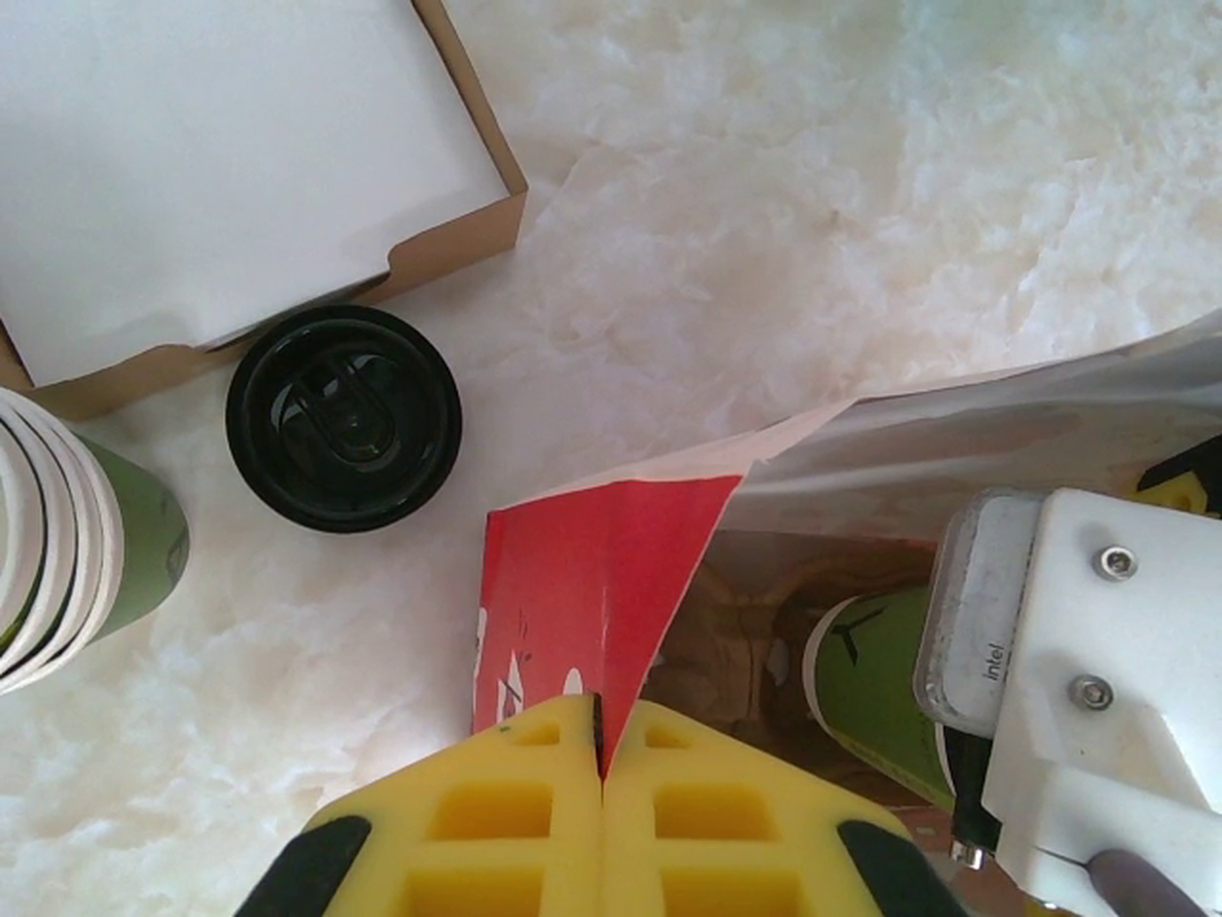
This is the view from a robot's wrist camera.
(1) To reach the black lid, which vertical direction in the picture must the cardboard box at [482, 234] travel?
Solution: Down
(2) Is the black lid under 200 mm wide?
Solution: Yep
